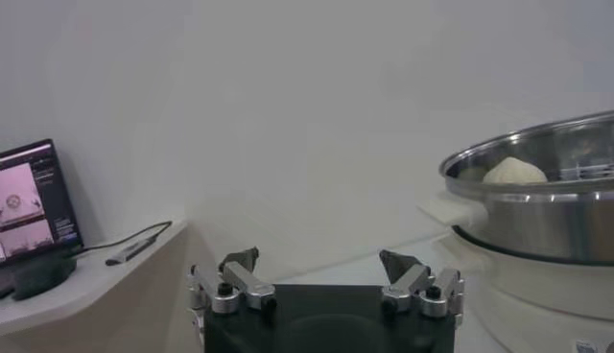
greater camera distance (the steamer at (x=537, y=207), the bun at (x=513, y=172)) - The bun
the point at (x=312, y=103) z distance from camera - 26.7 in
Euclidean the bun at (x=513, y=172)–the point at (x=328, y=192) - 14.5 in
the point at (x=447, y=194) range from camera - 14.7 in
